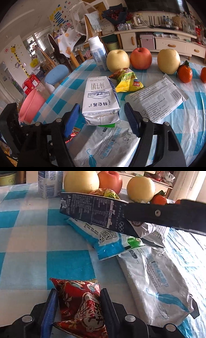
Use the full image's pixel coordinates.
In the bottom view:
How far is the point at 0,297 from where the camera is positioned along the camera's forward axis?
10.7cm

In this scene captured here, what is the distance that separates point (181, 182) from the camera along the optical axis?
4.554ft

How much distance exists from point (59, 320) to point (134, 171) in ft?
5.18

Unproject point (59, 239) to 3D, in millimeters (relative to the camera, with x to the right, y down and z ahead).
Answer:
(-60, -21, 186)

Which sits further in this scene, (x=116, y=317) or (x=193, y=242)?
(x=193, y=242)

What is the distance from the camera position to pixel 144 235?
0.15m

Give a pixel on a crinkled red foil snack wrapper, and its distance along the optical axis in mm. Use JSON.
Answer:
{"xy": [82, 307], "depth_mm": 105}

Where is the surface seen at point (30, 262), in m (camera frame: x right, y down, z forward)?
(-0.086, 0.009, 0.148)

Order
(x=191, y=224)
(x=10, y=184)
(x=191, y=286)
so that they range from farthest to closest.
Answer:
1. (x=10, y=184)
2. (x=191, y=286)
3. (x=191, y=224)

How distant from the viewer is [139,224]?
0.14 meters

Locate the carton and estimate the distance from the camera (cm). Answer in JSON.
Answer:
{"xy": [93, 212], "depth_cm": 16.6}

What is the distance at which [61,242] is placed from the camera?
0.602 ft

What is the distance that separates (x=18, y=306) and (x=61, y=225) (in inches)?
5.61

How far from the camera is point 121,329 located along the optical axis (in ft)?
0.24

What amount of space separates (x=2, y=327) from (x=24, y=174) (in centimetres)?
138.9

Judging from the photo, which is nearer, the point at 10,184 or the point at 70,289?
the point at 70,289

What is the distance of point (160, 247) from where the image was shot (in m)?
0.21

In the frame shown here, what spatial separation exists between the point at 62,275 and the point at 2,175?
1.43m

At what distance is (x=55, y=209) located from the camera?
0.24 metres
